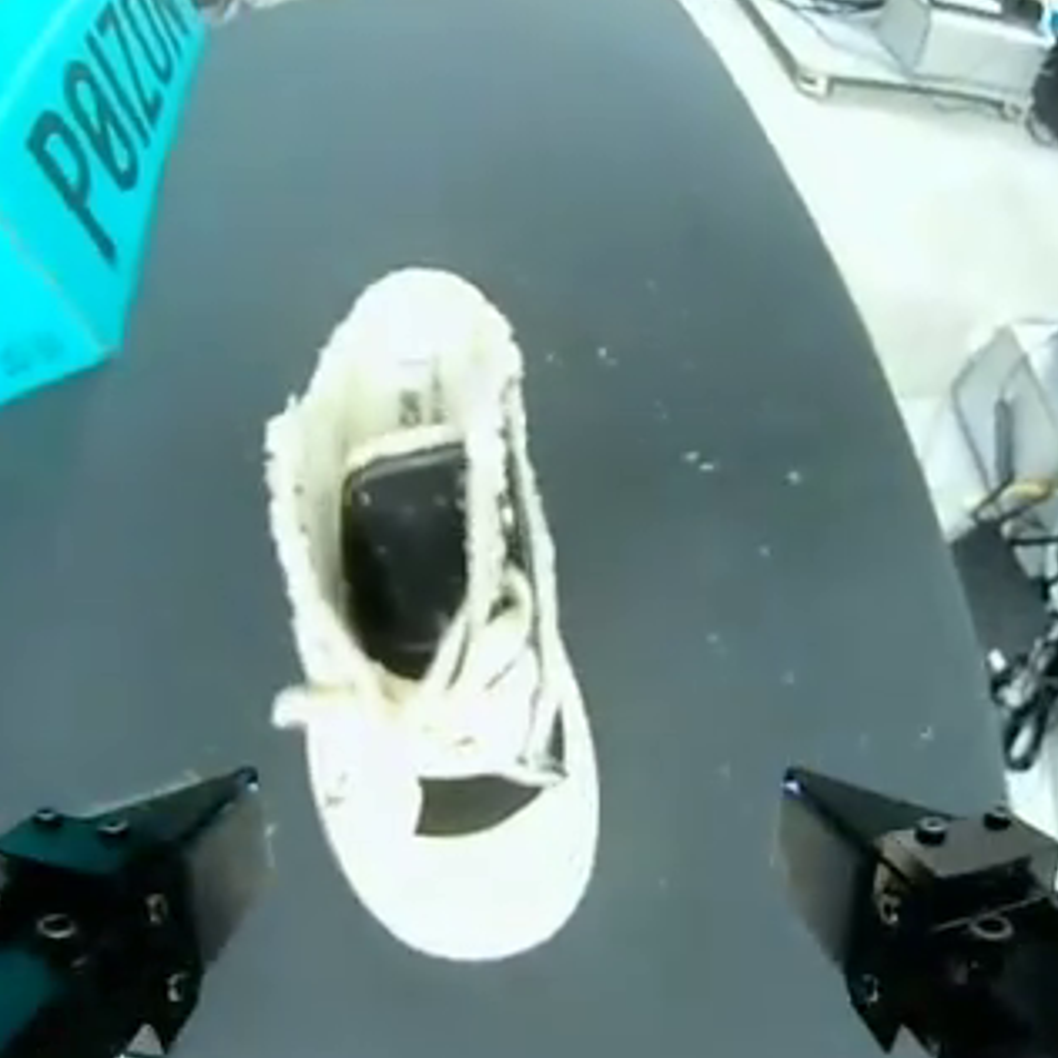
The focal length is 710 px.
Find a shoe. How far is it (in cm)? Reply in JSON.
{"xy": [443, 721], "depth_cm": 18.8}
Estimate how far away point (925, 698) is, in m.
0.251
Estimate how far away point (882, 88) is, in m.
1.390
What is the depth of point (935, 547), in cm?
27.3
